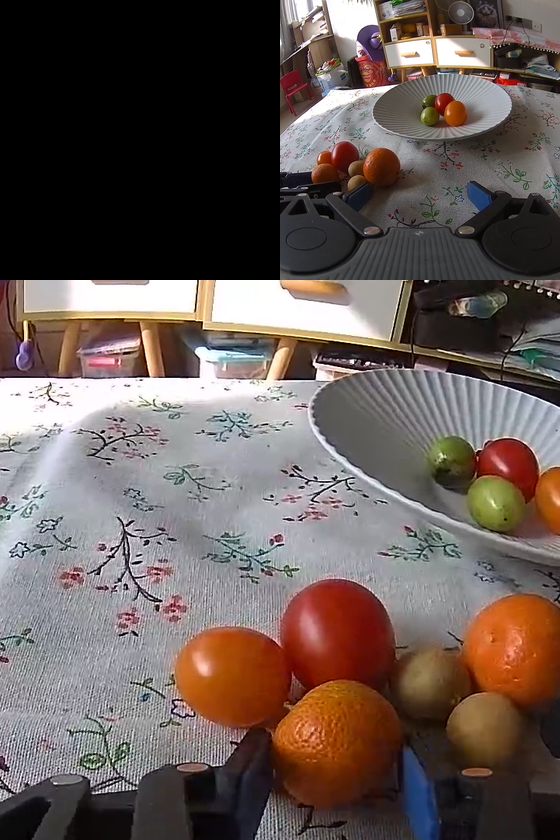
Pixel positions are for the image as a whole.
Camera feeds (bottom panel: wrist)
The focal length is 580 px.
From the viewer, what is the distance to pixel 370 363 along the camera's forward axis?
3.540ft

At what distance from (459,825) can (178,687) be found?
0.094 m

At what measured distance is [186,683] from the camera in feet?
0.517

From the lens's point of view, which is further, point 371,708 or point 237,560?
point 237,560

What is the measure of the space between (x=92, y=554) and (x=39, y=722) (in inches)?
3.04

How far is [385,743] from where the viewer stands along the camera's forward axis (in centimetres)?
12.8

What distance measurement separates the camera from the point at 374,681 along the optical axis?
163 mm

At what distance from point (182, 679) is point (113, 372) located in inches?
41.99

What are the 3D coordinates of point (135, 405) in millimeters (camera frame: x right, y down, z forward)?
(-87, -93, 332)

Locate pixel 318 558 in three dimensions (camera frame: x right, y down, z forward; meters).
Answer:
(0.015, -0.001, 0.230)

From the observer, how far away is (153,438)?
11.78 inches

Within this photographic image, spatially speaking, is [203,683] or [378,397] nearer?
[203,683]

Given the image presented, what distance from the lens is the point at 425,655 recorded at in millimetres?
169

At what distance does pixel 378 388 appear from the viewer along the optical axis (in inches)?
12.45

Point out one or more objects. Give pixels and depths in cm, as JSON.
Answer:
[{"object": "white ribbed plate", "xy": [374, 420], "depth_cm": 29.7}, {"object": "red tomato", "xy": [337, 633], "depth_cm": 16.1}, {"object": "small orange", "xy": [337, 738], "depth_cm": 12.5}, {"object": "orange tomato", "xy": [232, 677], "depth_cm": 15.4}]

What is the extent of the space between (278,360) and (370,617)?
100.3 centimetres

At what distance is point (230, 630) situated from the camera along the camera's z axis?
164mm

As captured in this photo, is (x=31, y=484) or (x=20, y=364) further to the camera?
(x=20, y=364)
